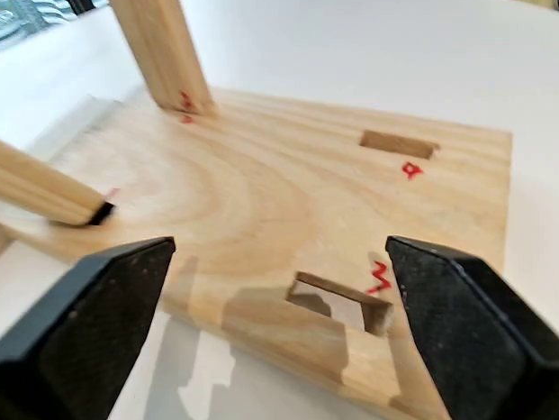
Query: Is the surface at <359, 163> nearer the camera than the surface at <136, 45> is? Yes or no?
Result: yes
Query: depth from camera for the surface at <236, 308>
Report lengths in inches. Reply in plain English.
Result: Estimated at 4.2 inches.
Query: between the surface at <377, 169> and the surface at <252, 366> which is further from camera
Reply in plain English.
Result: I think the surface at <377, 169>.
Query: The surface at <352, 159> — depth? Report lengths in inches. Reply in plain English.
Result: The depth is 6.1 inches.
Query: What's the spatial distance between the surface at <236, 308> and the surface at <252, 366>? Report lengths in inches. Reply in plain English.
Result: My estimate is 1.3 inches.
